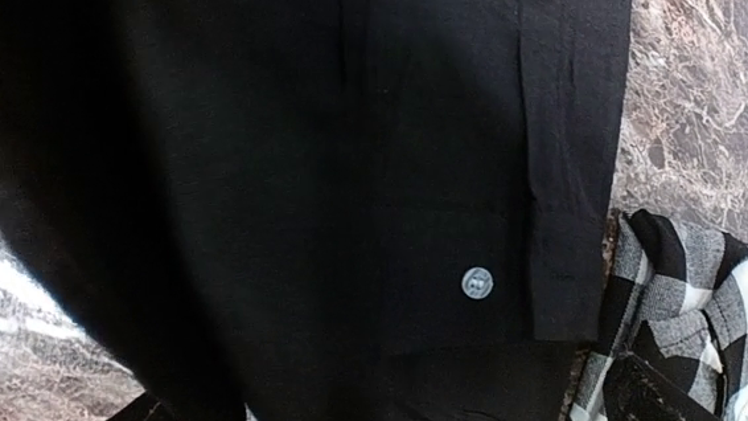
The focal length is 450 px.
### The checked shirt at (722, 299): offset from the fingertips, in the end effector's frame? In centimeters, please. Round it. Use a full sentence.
In the tool frame, the offset from the fingertips to the checked shirt at (722, 299) is 15 centimeters to the right, 6 centimeters down and 7 centimeters forward.

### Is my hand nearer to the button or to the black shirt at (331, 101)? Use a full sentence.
The hand is nearer to either the button or the black shirt at (331, 101), and that one is the button.

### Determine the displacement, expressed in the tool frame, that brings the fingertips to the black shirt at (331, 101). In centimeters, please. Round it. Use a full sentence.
Using the gripper's own axes, the move from the fingertips to the black shirt at (331, 101) is 3 centimeters to the left, 4 centimeters up and 8 centimeters forward.

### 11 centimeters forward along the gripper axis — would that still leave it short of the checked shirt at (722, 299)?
no

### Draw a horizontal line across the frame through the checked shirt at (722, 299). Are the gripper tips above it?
No.

